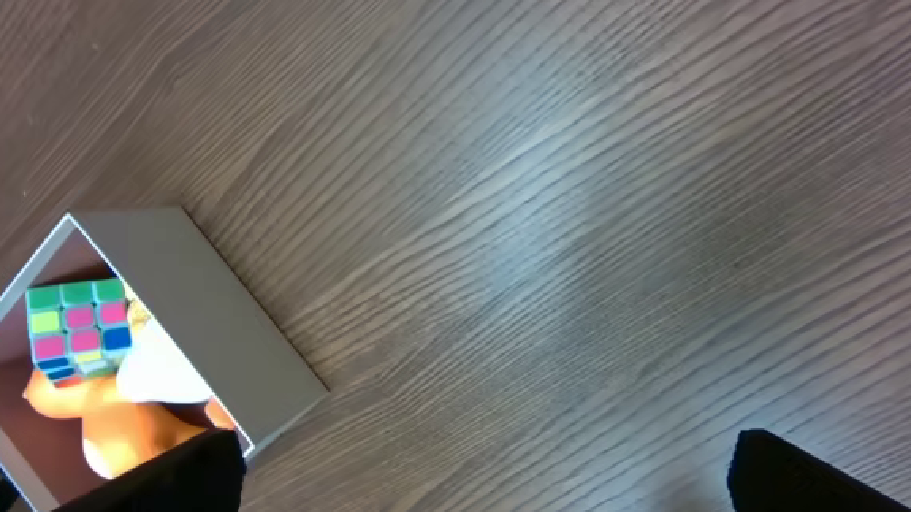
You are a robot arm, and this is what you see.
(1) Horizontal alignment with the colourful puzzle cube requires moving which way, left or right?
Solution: The colourful puzzle cube lies to the gripper's left.
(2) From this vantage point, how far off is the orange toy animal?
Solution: The orange toy animal sits 372 mm from the camera.
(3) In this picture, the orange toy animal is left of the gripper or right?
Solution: The orange toy animal lies to the gripper's left.
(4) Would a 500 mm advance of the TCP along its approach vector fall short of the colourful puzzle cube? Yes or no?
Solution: no
